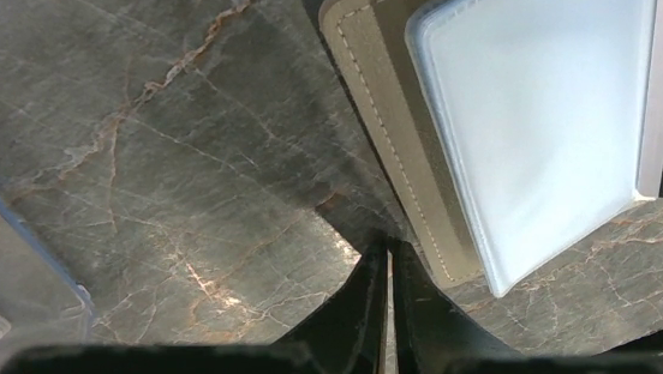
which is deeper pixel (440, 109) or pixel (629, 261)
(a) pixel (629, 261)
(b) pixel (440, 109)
(a)
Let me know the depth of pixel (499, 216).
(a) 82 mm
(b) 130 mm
(b)
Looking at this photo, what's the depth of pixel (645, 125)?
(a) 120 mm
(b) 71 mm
(a)
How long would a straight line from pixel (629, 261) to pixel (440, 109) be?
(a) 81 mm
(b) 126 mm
(b)
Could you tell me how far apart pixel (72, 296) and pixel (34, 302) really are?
8 mm.
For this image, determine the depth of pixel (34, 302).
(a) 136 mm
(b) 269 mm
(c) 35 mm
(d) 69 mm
(a)
